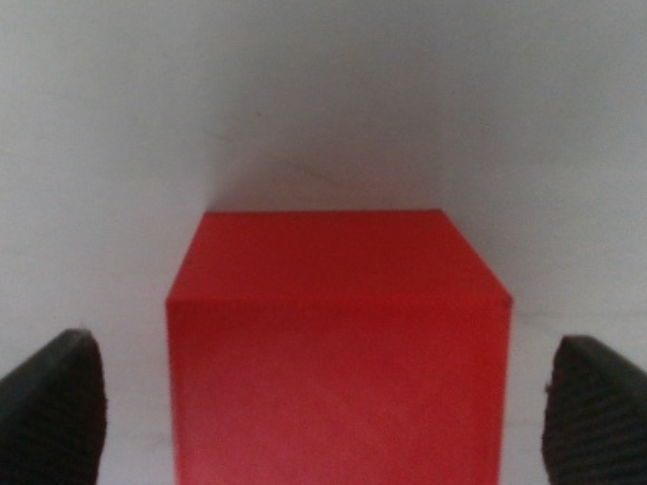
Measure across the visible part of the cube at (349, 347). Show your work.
Physical span ≈ 4.9 cm
Opposite edges: (169, 347), (508, 347)
Span in pixels = 508 - 169 = 339 px
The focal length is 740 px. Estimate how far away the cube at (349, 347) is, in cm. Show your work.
Distance from the camera = focal length × physical span / span in pixels = 740 × 4.9 / 339 = 10.7 cm
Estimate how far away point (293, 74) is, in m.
0.14
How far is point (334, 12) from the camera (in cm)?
13.7
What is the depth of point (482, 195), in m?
0.15
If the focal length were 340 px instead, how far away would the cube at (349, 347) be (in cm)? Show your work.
Distance from the camera = focal length × physical span / span in pixels = 340 × 4.9 / 339 = 4.9 cm
